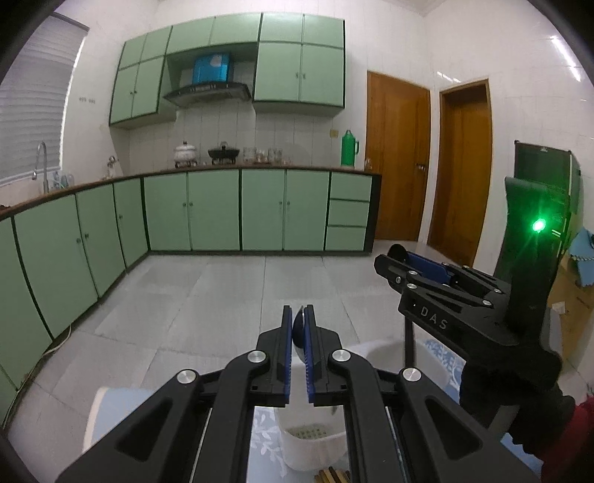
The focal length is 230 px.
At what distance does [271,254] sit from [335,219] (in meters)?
0.639

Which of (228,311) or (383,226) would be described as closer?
(228,311)

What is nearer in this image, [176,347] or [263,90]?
[176,347]

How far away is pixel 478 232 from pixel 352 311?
1.671 metres

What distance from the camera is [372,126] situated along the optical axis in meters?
2.111

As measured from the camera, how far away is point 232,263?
1.814 meters

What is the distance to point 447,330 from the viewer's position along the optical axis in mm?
100

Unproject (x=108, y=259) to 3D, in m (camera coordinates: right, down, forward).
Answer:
(-1.323, 0.046, 1.192)

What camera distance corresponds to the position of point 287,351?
93 millimetres

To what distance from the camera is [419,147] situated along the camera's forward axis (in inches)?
87.72

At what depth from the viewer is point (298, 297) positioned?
4.616 ft

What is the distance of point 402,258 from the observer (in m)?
0.210

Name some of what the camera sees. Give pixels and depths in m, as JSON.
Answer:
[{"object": "metal spoon", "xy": [299, 329], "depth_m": 0.119}, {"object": "white holder", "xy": [310, 444], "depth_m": 0.104}]

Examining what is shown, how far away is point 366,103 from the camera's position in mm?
2005

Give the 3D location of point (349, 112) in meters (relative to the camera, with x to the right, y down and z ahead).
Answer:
(0.556, -1.489, 2.039)

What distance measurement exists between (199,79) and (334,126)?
1451mm

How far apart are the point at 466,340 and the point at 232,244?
76.52 inches

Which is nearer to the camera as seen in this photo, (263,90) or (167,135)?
(263,90)
